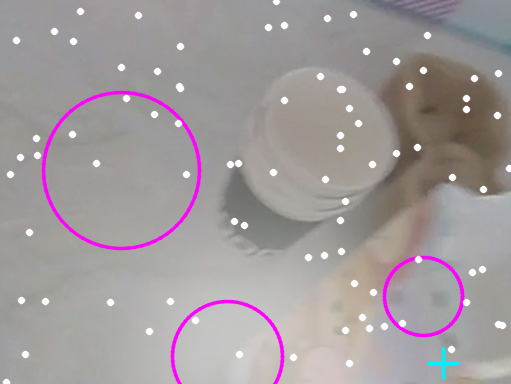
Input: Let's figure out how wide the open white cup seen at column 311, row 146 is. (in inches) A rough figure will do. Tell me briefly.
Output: 3 inches or so.
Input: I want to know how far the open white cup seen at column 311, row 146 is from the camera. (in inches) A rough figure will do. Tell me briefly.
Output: Close to 16 inches.
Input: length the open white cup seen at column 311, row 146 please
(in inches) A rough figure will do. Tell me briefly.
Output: I make the open white cup seen at column 311, row 146 about 6 inches.
